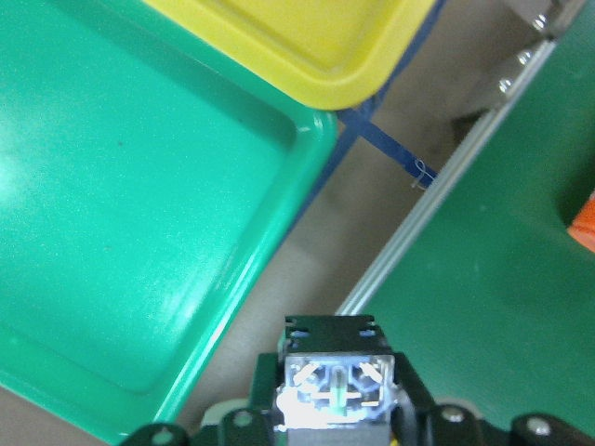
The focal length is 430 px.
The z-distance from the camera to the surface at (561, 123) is 19.1 centimetres.
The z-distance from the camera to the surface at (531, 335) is 20.7 centimetres.
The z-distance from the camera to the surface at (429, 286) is 20.4 centimetres.
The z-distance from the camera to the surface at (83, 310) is 27.6 centimetres.
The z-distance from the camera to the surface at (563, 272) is 20.2 centimetres.
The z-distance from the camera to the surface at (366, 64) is 22.4 centimetres.
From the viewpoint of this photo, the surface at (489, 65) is 25.4 centimetres away.
